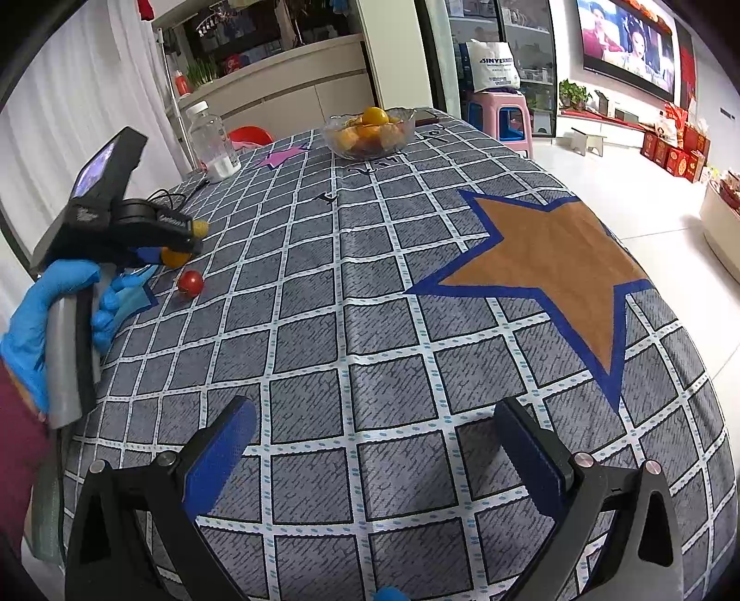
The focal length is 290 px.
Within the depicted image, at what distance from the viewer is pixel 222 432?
0.082 m

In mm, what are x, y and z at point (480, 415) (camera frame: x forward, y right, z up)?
(111, 46, -43)

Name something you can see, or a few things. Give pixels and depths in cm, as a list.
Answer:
- small red tomato [191,282]: 19.9 cm
- orange fruit [175,258]: 24.1 cm
- yellow fruit [201,228]: 26.8 cm

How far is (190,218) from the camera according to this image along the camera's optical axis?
7.40 inches

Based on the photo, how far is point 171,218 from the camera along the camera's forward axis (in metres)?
0.167

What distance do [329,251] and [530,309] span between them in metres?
0.140

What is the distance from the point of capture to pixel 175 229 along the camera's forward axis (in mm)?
175

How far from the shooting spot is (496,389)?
0.117 meters

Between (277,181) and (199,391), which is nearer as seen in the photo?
(199,391)

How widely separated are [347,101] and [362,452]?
5.281 ft

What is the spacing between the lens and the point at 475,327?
0.140m

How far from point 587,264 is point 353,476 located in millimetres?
180

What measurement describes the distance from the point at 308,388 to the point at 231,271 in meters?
0.139

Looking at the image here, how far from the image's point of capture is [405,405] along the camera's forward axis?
0.122 m

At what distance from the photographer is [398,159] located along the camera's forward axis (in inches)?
11.76

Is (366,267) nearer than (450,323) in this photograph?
No

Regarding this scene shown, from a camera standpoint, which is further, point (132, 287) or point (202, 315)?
point (132, 287)

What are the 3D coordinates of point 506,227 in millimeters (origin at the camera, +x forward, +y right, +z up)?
(183, 96, 64)
